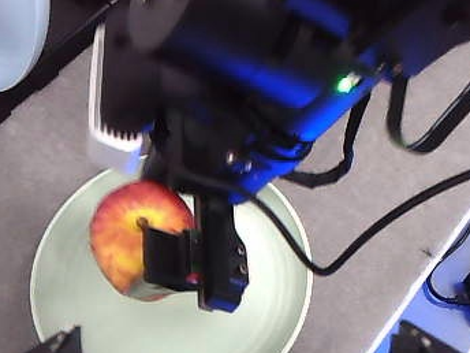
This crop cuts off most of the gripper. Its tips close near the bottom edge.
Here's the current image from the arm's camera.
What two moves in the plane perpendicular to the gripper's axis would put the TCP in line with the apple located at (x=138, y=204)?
Move the gripper 5.1 centimeters left and 3.2 centimeters down.
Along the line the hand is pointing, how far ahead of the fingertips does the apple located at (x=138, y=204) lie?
18.3 centimeters or so.
